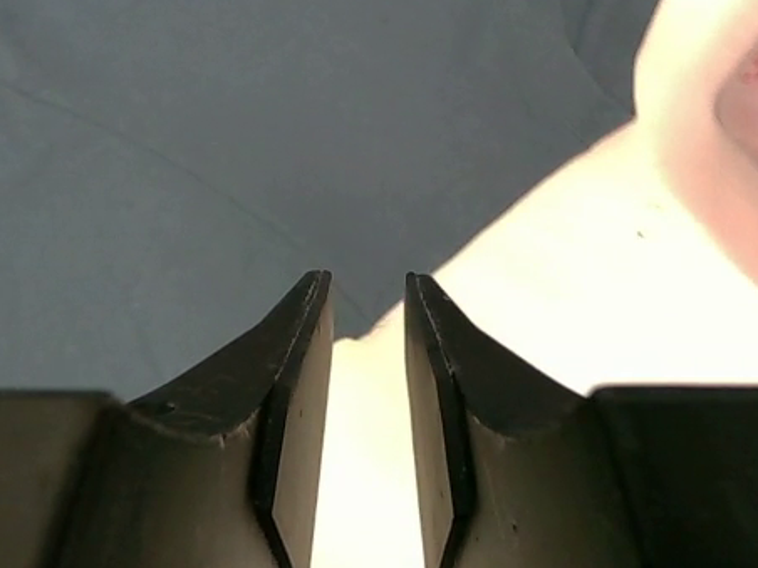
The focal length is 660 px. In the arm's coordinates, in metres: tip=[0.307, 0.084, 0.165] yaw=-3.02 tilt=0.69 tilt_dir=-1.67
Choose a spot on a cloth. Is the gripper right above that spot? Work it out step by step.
Cloth: pixel (274, 37)
Spot straight below the gripper: (310, 175)
Error right in the picture: about -0.014 m
Error up in the picture: about 0.063 m
Picture right, in the arm's axes = (cos(yaw), sin(yaw)) = (cos(-3.02), sin(-3.02)) = (-0.993, -0.121)
Picture up, in the arm's axes = (-sin(yaw), cos(yaw)) = (0.121, -0.993)
Move = error right * picture right + error up * picture up = -0.014 * (-0.993, -0.121) + 0.063 * (0.121, -0.993) = (0.022, -0.061) m
Goal = tip + move = (0.307, 0.084) + (0.022, -0.061) = (0.329, 0.023) m
Length of the move = sqrt(0.022^2 + (-0.061)^2) = 0.065 m
Lined up (within 0.02 m)? 0.065 >= 0.02, so no
